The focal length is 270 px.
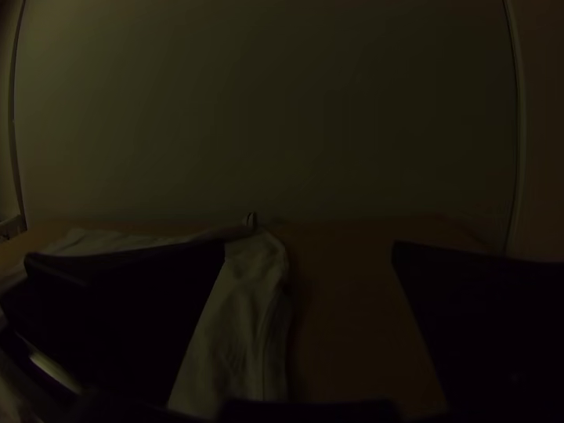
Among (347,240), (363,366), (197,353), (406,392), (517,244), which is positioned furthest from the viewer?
(517,244)

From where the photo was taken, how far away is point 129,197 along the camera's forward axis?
0.66 meters

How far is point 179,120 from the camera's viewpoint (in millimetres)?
568

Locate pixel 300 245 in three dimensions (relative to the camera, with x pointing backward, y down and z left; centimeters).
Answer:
(-47.0, 6.0, -3.2)

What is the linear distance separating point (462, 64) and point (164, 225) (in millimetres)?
804

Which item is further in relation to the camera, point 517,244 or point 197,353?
point 517,244

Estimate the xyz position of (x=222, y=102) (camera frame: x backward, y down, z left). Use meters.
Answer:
(-0.543, -0.234, 0.133)

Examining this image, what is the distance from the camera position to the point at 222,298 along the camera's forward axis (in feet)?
1.05

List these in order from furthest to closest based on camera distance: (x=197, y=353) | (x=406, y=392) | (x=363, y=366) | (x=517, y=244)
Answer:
1. (x=517, y=244)
2. (x=197, y=353)
3. (x=363, y=366)
4. (x=406, y=392)

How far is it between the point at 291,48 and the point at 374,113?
0.23 meters

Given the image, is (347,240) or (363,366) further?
(347,240)

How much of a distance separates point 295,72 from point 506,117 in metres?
0.54

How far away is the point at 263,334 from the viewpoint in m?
0.26

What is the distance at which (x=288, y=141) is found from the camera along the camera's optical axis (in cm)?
55.5

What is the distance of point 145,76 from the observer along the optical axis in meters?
0.54

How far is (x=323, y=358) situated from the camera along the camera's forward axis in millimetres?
228

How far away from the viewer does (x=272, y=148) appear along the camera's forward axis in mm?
564

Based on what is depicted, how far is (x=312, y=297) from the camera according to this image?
0.33 meters

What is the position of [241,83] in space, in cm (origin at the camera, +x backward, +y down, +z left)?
(-52.5, -27.0, 9.1)

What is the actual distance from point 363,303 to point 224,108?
1.547 feet

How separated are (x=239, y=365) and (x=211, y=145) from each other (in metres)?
0.47

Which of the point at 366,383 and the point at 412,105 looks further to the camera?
the point at 412,105

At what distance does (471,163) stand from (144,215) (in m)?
0.84
